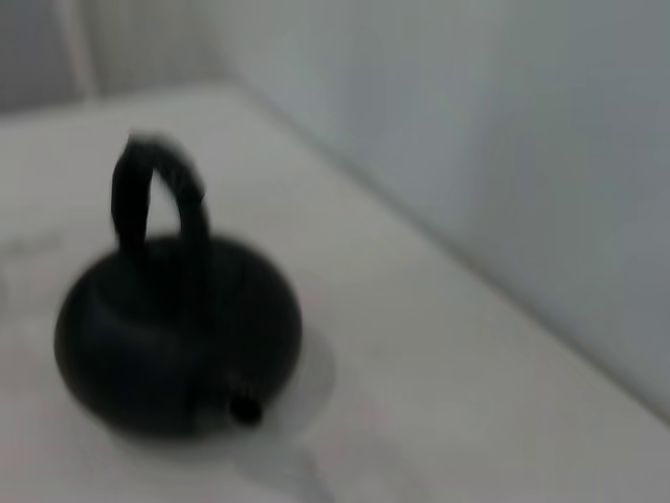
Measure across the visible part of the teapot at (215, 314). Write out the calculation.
Physical span ≈ 12.0 cm
Edges: (91, 266), (299, 346)
Span in the image = sqrt((299 - 91)^2 + (346 - 266)^2) = 223 px
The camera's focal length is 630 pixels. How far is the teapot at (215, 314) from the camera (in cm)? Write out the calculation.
Depth = focal length * physical span / span in the image = 630 * 12.0 / 223 = 33.9 cm
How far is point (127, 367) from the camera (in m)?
0.310
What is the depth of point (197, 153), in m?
0.652
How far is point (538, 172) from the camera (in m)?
0.421
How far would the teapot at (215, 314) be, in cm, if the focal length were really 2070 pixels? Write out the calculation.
Depth = focal length * physical span / span in the image = 2070 * 12.0 / 223 = 111.4 cm
